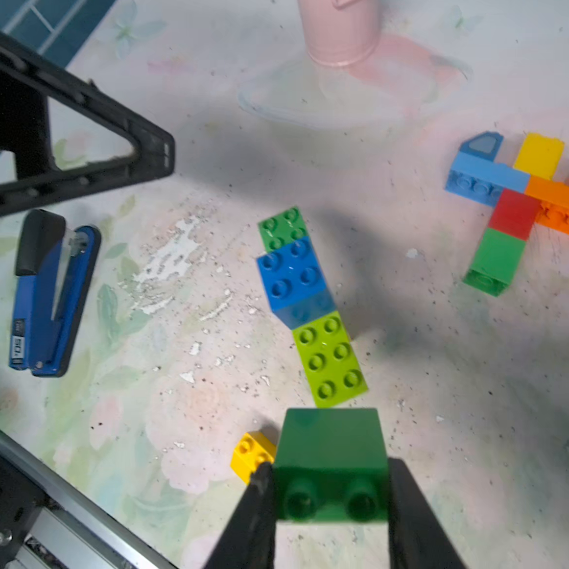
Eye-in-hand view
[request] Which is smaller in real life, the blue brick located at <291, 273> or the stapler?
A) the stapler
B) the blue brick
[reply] B
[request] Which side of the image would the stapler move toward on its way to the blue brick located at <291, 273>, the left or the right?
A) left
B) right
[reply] B
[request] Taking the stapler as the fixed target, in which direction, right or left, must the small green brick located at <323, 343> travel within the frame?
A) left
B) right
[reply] A
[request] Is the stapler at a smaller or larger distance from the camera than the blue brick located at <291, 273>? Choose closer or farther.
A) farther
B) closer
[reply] A
